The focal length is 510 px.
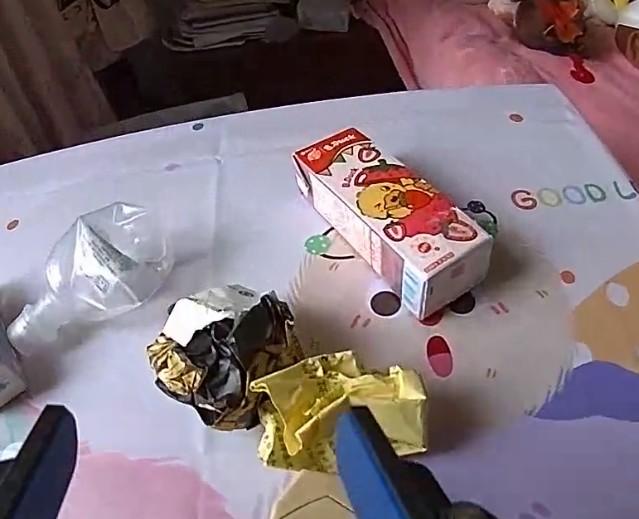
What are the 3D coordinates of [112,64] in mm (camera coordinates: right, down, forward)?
(-424, -427, 964)

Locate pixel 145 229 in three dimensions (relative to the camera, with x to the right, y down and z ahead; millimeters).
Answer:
(-107, -19, 299)

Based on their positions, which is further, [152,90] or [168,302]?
[152,90]

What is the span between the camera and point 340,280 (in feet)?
1.009

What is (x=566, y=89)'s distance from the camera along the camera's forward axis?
0.677m

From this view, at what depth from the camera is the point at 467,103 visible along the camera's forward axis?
42.8 centimetres

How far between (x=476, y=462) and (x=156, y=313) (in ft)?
0.677

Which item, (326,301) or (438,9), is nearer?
(326,301)

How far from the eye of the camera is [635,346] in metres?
0.256

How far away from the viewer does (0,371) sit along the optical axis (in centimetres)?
24.7

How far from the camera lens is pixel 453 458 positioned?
0.228 m

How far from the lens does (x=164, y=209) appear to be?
0.368 meters

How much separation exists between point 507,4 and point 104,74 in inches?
32.76

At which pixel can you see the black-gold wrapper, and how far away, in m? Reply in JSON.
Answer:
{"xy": [221, 354], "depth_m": 0.219}

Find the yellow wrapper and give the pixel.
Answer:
(337, 404)

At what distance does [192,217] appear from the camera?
14.11 inches

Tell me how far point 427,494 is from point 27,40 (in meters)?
0.887

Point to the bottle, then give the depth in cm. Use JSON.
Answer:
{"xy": [105, 275], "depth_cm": 29.1}

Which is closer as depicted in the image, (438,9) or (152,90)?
(438,9)

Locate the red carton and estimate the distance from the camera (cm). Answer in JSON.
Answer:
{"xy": [395, 230], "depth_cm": 27.6}

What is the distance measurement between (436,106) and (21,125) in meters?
0.625
